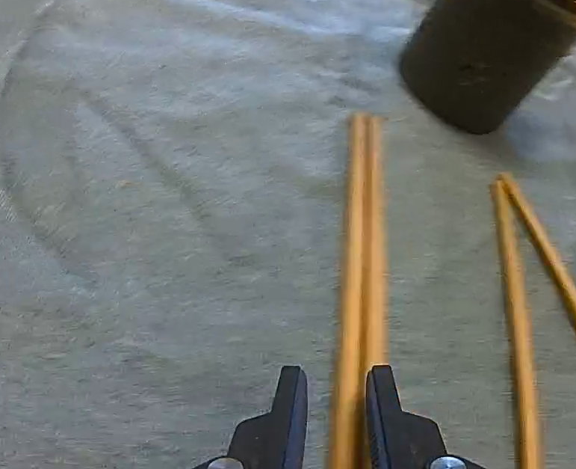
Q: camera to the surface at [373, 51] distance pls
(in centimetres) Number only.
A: 25.6
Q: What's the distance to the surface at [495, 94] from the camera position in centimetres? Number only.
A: 21.6
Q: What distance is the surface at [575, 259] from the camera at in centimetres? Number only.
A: 21.2
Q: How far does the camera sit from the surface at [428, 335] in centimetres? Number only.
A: 16.1
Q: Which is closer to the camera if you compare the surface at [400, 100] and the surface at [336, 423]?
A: surface at [336, 423]
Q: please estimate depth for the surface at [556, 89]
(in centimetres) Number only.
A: 32.2
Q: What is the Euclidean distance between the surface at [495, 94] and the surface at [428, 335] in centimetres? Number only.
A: 13.7
